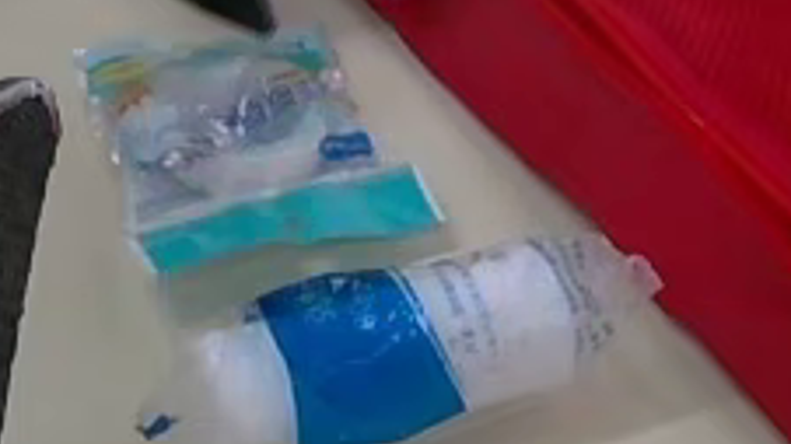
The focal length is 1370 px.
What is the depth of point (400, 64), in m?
0.396
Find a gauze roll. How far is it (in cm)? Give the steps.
Pixel: (355, 361)
Edges: (145, 407), (650, 295)
Span in the image = sqrt((650 - 145)^2 + (407 - 295)^2) = 517 px
Actual span: about 11.2 cm
Depth = focal length * actual span / span in the image = 1370 * 11.2 / 517 = 29.7 cm
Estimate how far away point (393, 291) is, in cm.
28.4
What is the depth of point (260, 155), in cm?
36.0
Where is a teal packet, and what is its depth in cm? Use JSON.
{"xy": [239, 138], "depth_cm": 36.5}
